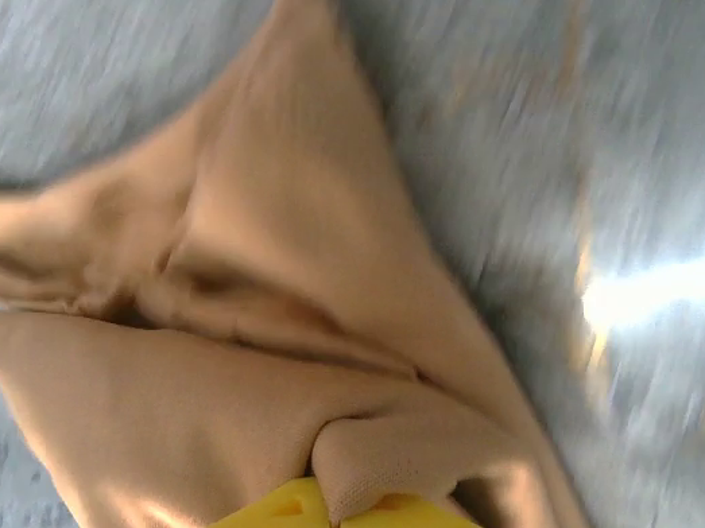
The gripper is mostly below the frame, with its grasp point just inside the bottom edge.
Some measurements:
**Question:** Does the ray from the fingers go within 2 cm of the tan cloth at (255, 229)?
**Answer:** no

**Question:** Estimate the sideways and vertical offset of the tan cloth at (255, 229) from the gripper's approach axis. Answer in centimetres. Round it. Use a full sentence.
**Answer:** The gripper should go 2 cm to the left and 4 cm up.

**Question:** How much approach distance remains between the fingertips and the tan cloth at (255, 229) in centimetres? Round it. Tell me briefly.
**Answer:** Something like 3 cm.

